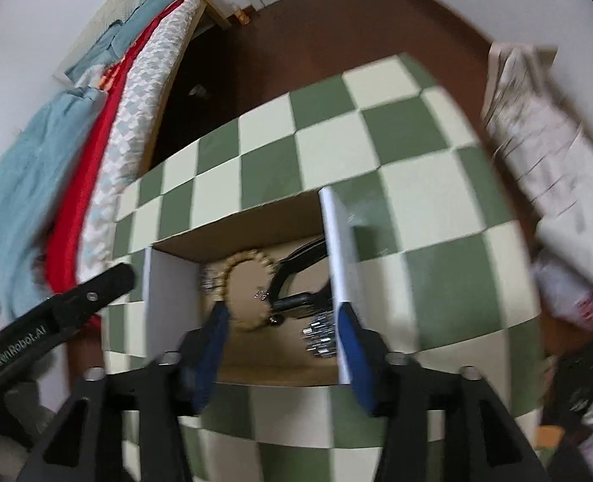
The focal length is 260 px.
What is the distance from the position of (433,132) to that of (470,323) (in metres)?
0.175

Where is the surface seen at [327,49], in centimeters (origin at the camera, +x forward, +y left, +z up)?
(95.9, -15.4, 87.2)

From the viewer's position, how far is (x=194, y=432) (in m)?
0.227

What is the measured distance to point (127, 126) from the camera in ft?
1.816

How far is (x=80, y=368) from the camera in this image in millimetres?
1135

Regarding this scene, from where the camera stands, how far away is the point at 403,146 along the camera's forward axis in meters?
0.224

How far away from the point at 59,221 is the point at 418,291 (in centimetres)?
78.2

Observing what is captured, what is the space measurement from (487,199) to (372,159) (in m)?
0.115

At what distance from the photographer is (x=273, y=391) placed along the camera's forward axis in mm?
210

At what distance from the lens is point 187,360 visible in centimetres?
6.9

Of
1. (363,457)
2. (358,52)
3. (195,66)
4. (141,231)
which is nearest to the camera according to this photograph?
(363,457)

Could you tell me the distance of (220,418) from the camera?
22.1cm

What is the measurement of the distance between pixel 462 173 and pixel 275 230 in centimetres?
17.5

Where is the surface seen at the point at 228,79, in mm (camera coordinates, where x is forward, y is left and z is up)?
(1205, 363, 888)

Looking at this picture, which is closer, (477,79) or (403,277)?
(403,277)

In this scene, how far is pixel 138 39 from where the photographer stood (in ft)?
3.260

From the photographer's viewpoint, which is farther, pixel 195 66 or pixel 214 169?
pixel 195 66

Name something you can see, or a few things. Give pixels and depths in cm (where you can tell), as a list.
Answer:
- black band (298, 266)
- wooden bead bracelet (245, 291)
- open cardboard box (333, 249): 14.9 cm
- small ring (274, 321)
- silver chain (320, 335)
